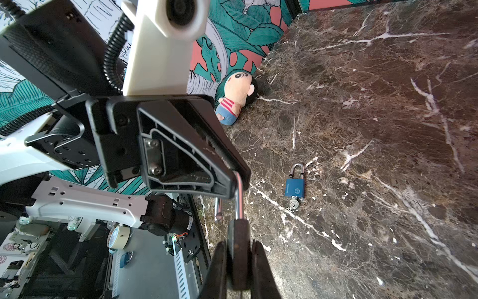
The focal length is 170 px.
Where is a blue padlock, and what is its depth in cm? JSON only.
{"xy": [294, 184], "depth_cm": 34.3}
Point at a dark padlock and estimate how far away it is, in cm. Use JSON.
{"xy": [239, 272], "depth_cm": 7.5}
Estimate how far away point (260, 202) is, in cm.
39.2
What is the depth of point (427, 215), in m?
0.22
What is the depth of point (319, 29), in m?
0.51
